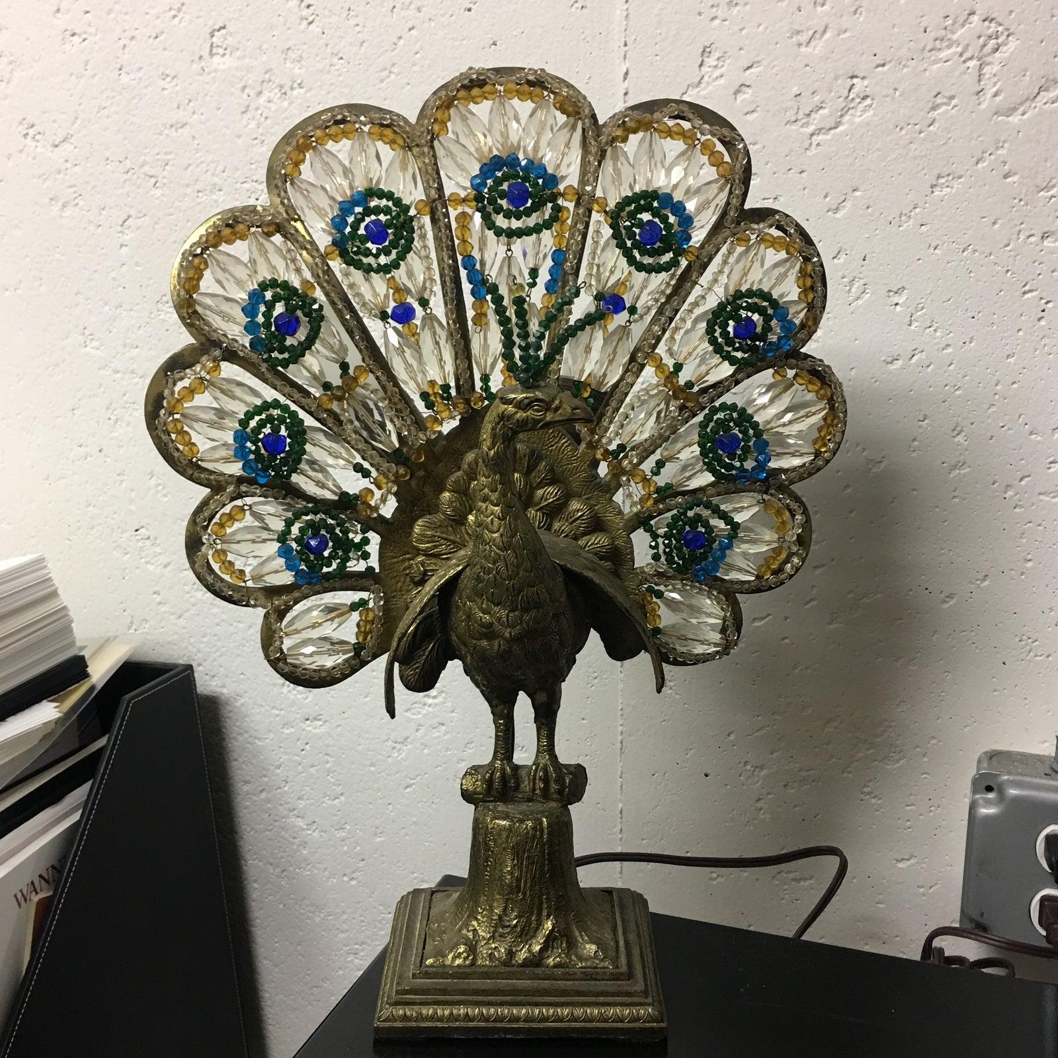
> Report the longest visible dimension of the peacock table lamp at (x=502, y=461). A rough figure will do.
Approximately 0.44m.
> Quick question, how long is the crystal feather panel at (x=375, y=243)? A rough figure will do.
Approximately 0.15m.
> What's the distance to the peacock wing at (x=606, y=603) from the camera position? A rough figure will do.
Approximately 0.72m.
> In this image, is the peacock table lamp at (x=502, y=461) narrower than 0.15m? Answer yes or no.
No.
> How long is the square lamp base at (x=521, y=987), measured along its longest visible side? A rough figure will do.
Approximately 0.12m.
